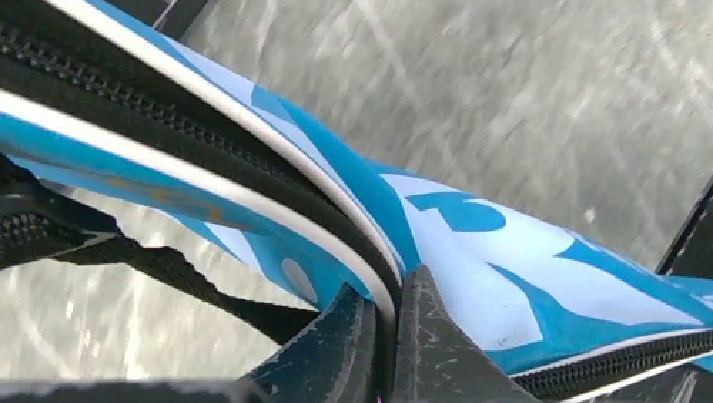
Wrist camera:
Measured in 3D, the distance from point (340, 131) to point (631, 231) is 24 cm.
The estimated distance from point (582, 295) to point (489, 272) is 3 cm.
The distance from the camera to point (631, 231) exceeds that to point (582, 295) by 29 cm.
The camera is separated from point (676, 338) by 16 cm.
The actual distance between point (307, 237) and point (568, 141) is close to 40 cm.
